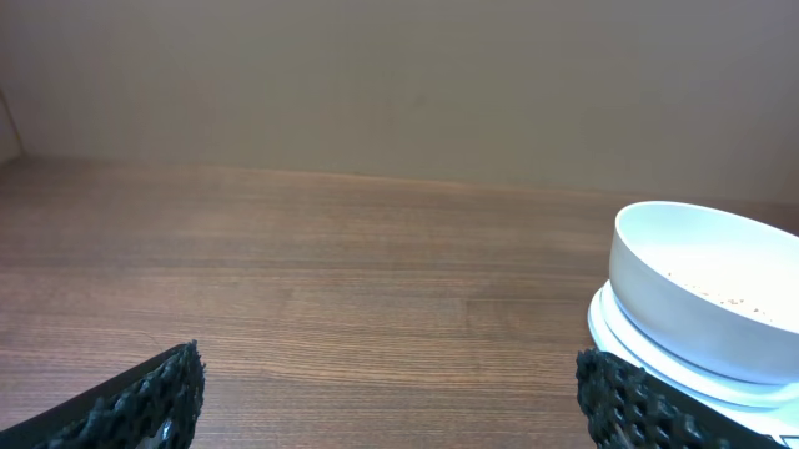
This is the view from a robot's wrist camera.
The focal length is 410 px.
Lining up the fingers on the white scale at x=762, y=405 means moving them 24 centimeters to the right and 15 centimeters down.
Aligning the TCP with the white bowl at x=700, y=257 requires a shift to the right.
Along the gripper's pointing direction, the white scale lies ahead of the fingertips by 12 centimeters.
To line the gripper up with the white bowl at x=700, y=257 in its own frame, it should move 27 centimeters to the right and 11 centimeters down.
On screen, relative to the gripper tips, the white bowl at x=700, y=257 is higher.
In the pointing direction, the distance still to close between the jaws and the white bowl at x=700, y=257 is 24 centimeters.
